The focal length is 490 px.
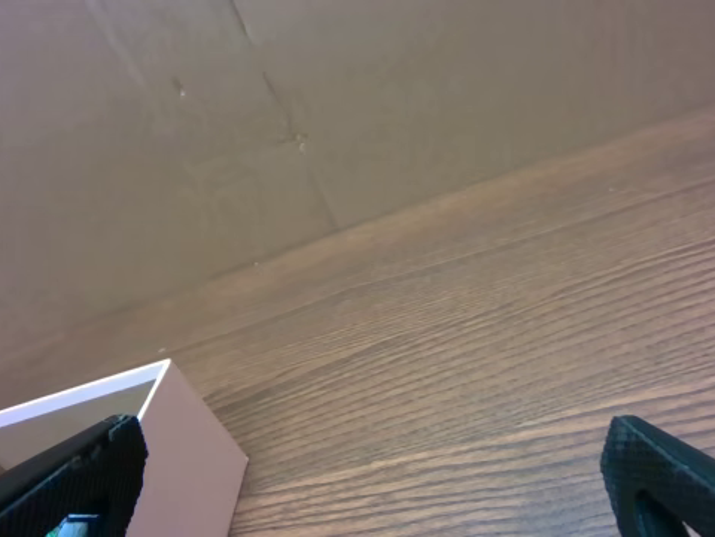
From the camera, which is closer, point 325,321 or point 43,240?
point 325,321

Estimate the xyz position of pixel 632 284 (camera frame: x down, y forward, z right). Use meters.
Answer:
(0.012, 0.356, 0.206)

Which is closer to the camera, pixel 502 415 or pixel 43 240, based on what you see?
pixel 502 415

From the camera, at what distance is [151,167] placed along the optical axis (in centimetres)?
59.8

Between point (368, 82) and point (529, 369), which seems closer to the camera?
point (529, 369)

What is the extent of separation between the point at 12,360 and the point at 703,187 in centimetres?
88.2

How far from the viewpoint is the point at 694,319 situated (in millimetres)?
308

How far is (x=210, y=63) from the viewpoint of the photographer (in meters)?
0.536

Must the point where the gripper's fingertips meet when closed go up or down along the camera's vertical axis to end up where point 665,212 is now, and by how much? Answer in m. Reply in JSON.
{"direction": "up", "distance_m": 0.083}

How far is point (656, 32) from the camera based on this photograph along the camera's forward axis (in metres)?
0.510

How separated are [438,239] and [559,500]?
0.315m

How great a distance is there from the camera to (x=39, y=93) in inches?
21.80

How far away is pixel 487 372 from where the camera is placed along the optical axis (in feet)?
1.114

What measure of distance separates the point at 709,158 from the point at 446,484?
40.4 centimetres

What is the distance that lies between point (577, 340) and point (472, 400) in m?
0.084

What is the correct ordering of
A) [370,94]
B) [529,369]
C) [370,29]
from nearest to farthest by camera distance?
[529,369]
[370,29]
[370,94]

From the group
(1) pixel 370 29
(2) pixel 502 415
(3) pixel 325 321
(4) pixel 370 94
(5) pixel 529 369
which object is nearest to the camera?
(2) pixel 502 415

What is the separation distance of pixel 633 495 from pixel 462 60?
0.526 m

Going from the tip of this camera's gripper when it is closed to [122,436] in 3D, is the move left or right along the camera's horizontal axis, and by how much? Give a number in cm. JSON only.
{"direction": "left", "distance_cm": 4.5}

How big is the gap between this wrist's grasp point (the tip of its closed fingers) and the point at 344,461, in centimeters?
24.8

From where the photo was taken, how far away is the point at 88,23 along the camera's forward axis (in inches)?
20.34

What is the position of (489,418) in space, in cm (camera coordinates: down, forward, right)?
(9.6, 30.8, 8.5)

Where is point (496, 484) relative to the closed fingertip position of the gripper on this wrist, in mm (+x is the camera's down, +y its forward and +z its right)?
(87, 174, 77)

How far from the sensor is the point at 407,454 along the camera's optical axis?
310 millimetres

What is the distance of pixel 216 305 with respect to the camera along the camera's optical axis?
59.8cm

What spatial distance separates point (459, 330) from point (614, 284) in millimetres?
123

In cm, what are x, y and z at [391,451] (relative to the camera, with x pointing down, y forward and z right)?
(12.0, 31.7, 2.2)
